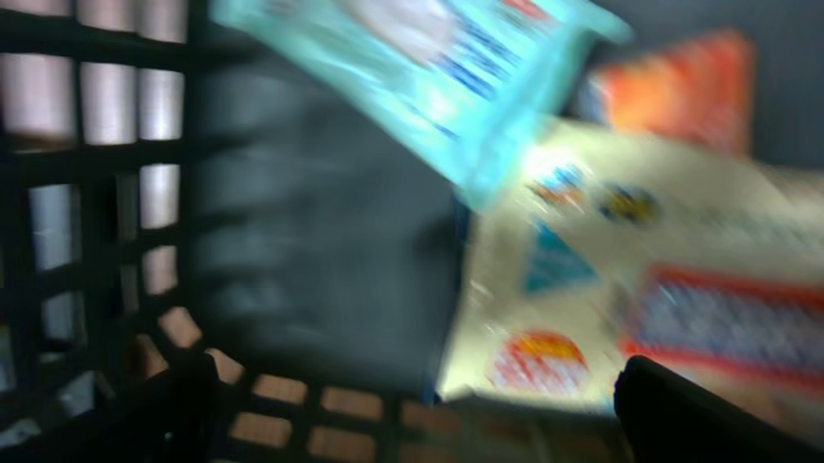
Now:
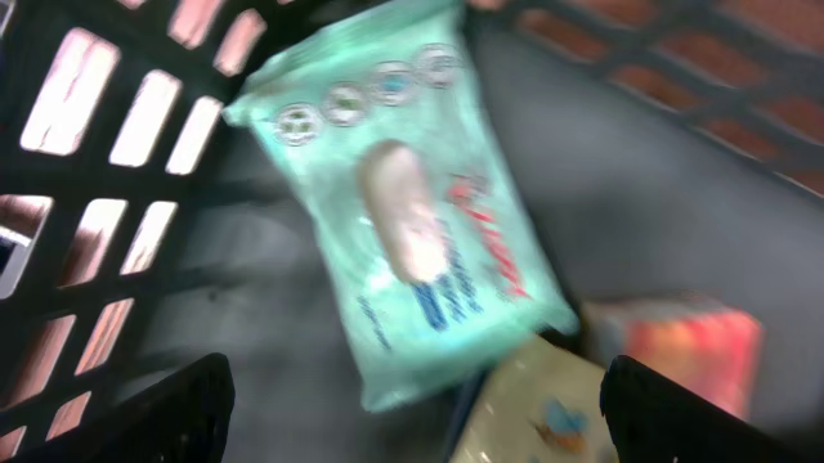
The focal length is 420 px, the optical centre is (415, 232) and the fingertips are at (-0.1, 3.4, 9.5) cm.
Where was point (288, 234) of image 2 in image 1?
[281, 84]
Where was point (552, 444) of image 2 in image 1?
[553, 203]
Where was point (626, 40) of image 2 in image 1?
out of view
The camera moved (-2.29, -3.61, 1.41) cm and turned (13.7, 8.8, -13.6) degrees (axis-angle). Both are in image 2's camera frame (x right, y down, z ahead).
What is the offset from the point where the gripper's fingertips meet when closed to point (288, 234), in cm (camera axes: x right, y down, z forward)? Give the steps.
In image 1: (281, 84)
Lens distortion: small
Corrected for the turn = (281, 84) rotated by (-13.7, -8.8, 13.6) degrees = (245, 150)
Shift in y = 150 - 234 = -84 px
Pixels from centre = 150 - 232 = -82 px
Depth = (focal length * move down - pixels from centre * move ahead) / shift = (420 * (-3.61) - (-82) * 1.41) / (-84) = (-1516.2 - (-115.62)) / (-84) = -1400.58 / (-84) = 16.7 cm
Right of the camera = (x - centre x) * depth / focal length = (288 - 415) * 16.7 / 420 = -5.0 cm
Down from the camera = (y - centre y) * depth / focal length = (234 - 232) * 16.7 / 420 = 0.1 cm
Offset = (right, down, depth) - fingertips = (-5.0, 0.1, 16.7) - (-0.1, 3.4, 9.5) = (-4.9, -3.3, 7.2) cm
Between the fingers? no
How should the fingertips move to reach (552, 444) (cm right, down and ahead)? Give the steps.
In image 1: (553, 203)
Lens distortion: small
Corrected for the turn = (553, 203) rotated by (-13.7, -8.8, 13.6) degrees = (478, 328)
Shift in y = 328 - 444 = -116 px
Pixels from centre = 328 - 232 = 96 px
Depth = (focal length * move down - pixels from centre * move ahead) / shift = (420 * (-3.61) - 96 * 1.41) / (-116) = (-1516.2 - 135.36) / (-116) = -1651.56 / (-116) = 14.2 cm
Right of the camera = (x - centre x) * depth / focal length = (552 - 415) * 14.2 / 420 = 4.6 cm
Down from the camera = (y - centre y) * depth / focal length = (444 - 232) * 14.2 / 420 = 7.2 cm
Offset = (right, down, depth) - fingertips = (4.6, 7.2, 14.2) - (-0.1, 3.4, 9.5) = (4.7, 3.8, 4.7) cm
Between the fingers? no
